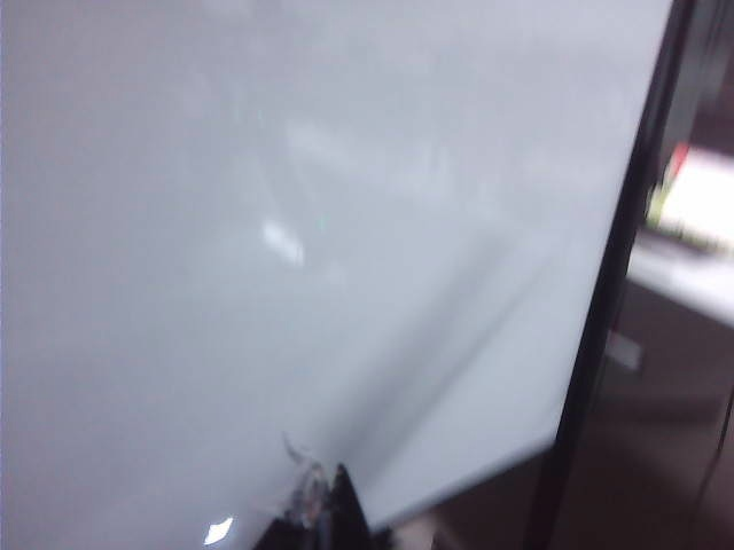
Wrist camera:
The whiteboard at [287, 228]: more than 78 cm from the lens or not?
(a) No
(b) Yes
a
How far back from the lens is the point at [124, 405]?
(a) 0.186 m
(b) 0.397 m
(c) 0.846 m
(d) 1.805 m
b
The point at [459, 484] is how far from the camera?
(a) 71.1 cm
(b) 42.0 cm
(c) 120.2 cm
a
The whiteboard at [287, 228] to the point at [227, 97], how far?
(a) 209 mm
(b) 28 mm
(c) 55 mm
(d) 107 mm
d
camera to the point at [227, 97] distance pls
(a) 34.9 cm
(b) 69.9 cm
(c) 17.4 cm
a
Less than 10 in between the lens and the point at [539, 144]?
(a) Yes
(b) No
b
